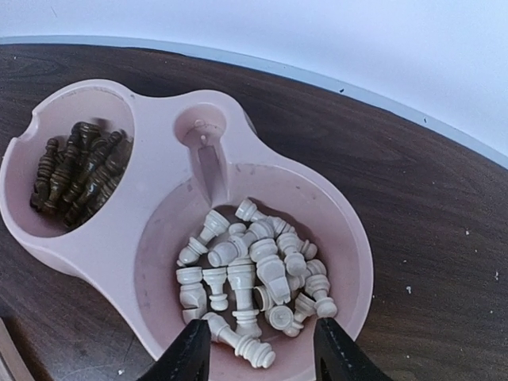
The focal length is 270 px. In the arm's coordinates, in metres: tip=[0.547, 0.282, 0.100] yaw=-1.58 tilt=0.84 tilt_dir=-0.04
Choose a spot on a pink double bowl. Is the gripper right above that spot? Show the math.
Pink double bowl: at (159, 143)
Going straight down, the gripper lands at: (258, 322)
Gap right in the image ≈ -0.061 m
Gap up in the image ≈ 0.101 m
Image right, in the arm's axes = (cos(yaw), sin(yaw)) = (cos(-1.58), sin(-1.58)) = (-0.009, -1.000)
Image up, in the arm's axes = (-sin(yaw), cos(yaw)) = (1.000, -0.009)
Move = gap right × image right + gap up × image up = -0.061 × (-0.009, -1.000) + 0.101 × (1.000, -0.009) = (0.102, 0.060) m
New position = tip + move = (0.547, 0.282) + (0.102, 0.060) = (0.649, 0.342) m
Length of the move = √(0.102² + 0.060²) = 0.118 m
Lined up (within 0.02 m)? 0.118 ≥ 0.02, so no
